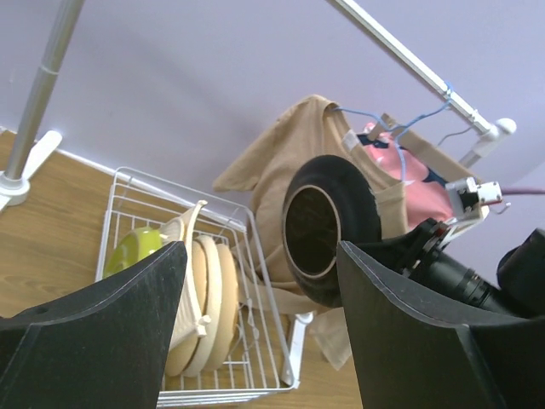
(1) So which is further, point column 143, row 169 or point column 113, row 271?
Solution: point column 143, row 169
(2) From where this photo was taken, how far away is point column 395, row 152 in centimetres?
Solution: roughly 57.5 centimeters
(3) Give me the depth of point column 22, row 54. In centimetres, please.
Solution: roughly 60.3 centimeters
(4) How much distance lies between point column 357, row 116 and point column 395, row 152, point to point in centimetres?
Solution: roughly 19.9 centimeters
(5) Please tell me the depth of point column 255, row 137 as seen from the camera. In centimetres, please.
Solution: roughly 76.6 centimeters
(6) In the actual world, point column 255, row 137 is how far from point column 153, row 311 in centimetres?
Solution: roughly 68.4 centimeters
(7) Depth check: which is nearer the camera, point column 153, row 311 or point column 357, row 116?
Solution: point column 153, row 311
